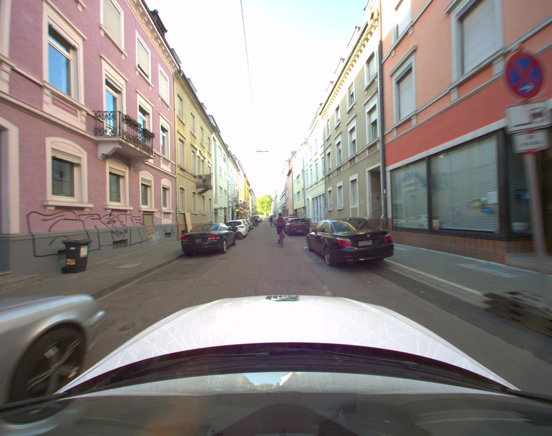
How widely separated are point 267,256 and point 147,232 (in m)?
6.74

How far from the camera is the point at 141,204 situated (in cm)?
1000

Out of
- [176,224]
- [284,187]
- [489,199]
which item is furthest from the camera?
[284,187]

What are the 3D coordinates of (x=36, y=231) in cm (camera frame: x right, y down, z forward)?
(-633, 38, 537)

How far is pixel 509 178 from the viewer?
5283 mm

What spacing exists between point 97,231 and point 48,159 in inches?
102

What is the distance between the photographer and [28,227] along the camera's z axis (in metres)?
5.22

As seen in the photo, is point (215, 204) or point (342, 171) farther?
point (215, 204)

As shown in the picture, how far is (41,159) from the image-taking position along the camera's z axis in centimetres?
559

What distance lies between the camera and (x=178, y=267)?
270 inches

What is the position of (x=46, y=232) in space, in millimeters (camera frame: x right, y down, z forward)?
(-6325, 428, 5611)

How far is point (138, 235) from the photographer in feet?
31.8

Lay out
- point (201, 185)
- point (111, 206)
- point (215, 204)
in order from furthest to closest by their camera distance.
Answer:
point (215, 204) → point (201, 185) → point (111, 206)

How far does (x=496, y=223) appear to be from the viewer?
533cm

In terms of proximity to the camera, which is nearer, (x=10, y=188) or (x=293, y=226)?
(x=10, y=188)

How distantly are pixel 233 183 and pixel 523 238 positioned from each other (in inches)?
1506

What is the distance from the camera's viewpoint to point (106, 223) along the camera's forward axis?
25.6 feet

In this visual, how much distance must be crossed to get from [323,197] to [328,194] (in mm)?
2455

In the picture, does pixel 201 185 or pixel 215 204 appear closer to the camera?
pixel 201 185

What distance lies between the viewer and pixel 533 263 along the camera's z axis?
15.0 feet

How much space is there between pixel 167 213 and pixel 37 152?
7.40 meters

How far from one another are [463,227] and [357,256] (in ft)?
12.1

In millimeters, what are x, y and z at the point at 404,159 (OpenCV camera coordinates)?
(5235, -2367, 8643)
